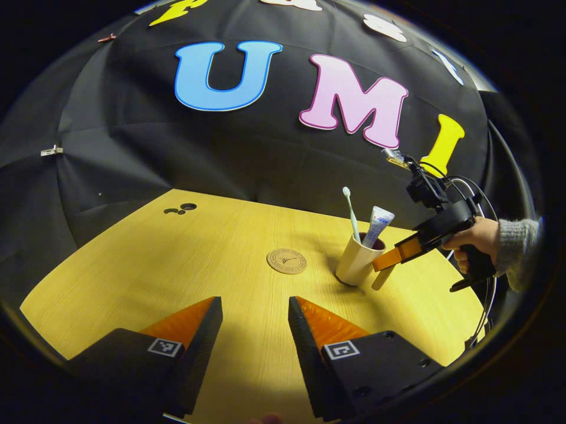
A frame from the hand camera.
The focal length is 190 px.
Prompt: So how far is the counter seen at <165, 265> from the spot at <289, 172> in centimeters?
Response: approximately 47.1 centimeters

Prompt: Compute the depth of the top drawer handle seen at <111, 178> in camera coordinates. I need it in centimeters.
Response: I can't find the top drawer handle in this picture.

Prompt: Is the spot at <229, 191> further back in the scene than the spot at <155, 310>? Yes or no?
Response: yes

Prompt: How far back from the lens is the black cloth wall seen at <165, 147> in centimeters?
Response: approximately 51.6 centimeters

